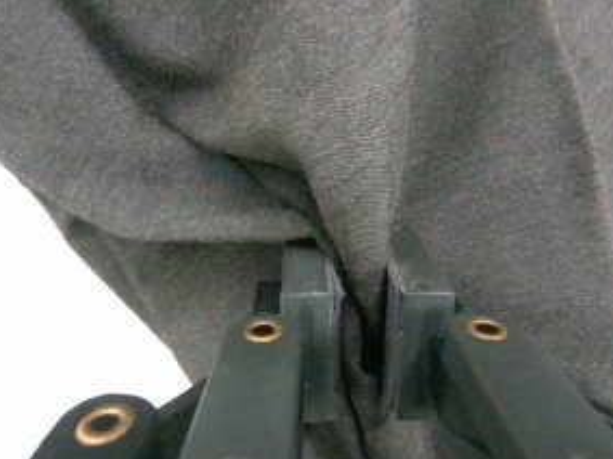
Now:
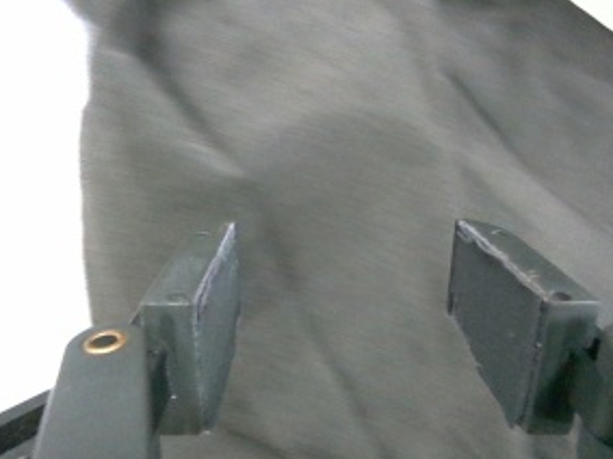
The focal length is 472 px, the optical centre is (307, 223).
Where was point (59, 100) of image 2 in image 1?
out of view
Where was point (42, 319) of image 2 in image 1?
out of view
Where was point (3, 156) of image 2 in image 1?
out of view
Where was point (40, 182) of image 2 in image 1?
out of view
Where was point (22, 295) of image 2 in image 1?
out of view
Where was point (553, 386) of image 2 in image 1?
on the gripper
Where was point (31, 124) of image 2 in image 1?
out of view
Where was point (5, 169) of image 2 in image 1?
out of view
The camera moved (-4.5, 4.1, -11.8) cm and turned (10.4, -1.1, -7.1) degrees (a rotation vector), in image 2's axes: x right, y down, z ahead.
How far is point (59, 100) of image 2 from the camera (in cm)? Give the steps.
Match in image 1: out of view, so can't triangulate
Estimated depth ≈ 20.9 cm
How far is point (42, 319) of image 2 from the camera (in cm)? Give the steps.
Match in image 1: out of view, so can't triangulate
Estimated depth ≈ 17.6 cm
